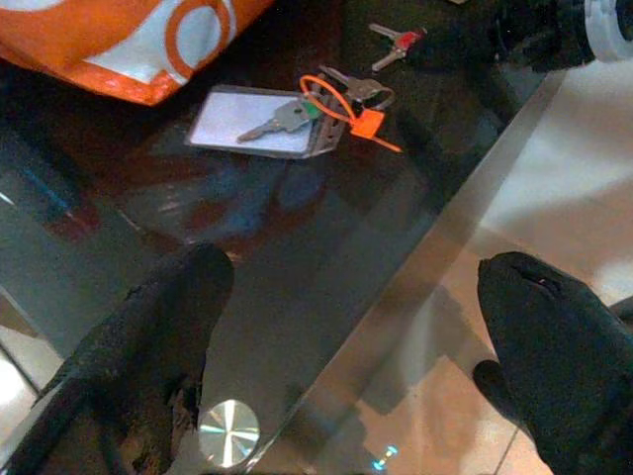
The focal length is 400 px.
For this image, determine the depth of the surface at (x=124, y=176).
256 mm.
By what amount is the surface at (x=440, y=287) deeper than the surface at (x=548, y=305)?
706 mm.
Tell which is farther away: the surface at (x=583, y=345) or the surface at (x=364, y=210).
The surface at (x=364, y=210).
